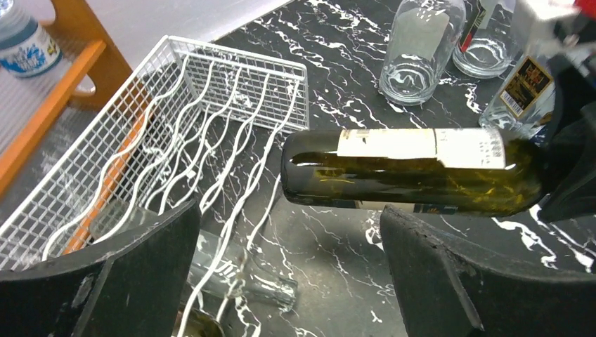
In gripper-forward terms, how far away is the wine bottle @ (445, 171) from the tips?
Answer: Approx. 7 cm
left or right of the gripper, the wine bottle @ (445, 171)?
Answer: Right
